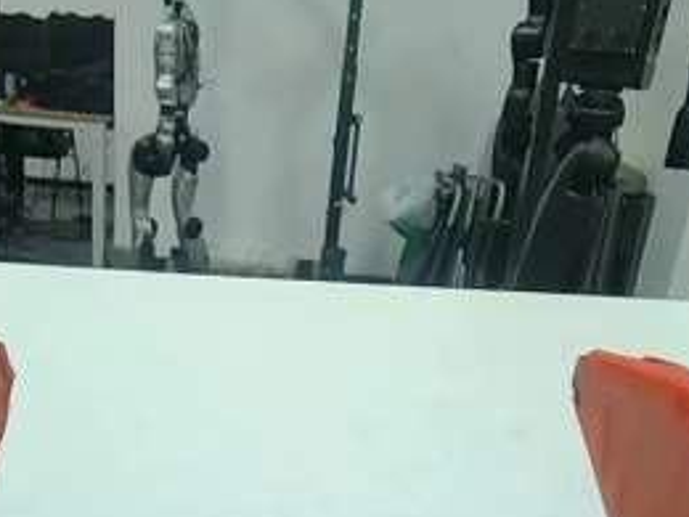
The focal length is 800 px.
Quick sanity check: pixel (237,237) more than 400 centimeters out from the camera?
Nope
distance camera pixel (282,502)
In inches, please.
Roughly 13.1 inches from the viewpoint.
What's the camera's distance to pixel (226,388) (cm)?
Approximately 48.5 centimeters.
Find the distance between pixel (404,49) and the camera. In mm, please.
I'd say 2534 millimeters.
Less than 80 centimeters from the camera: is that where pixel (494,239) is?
Nope
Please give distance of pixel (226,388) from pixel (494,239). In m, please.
~1.564 meters
